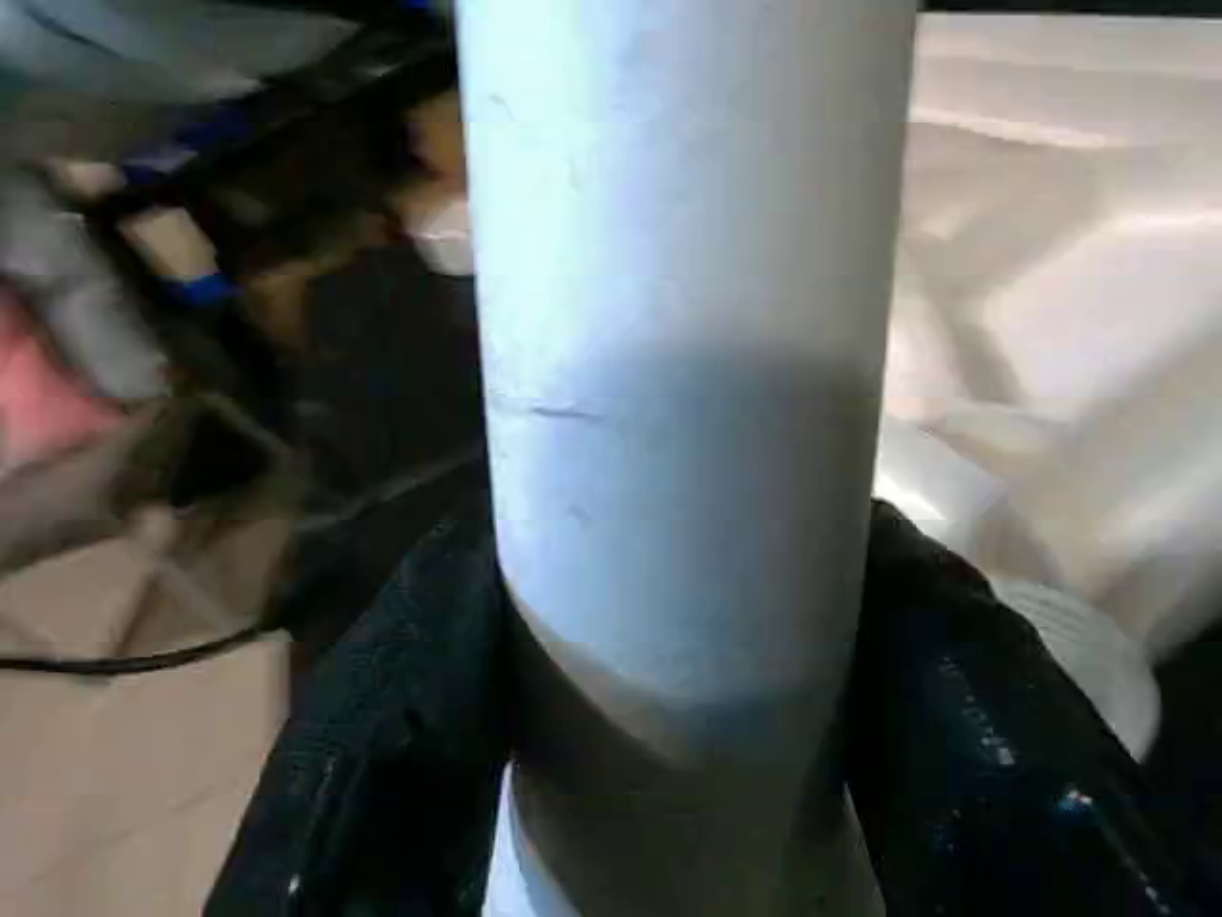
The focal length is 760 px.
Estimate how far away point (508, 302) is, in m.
0.071
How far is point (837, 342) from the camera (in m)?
0.069
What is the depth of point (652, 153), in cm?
6.1
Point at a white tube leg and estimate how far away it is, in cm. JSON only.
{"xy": [684, 161], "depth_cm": 6.1}
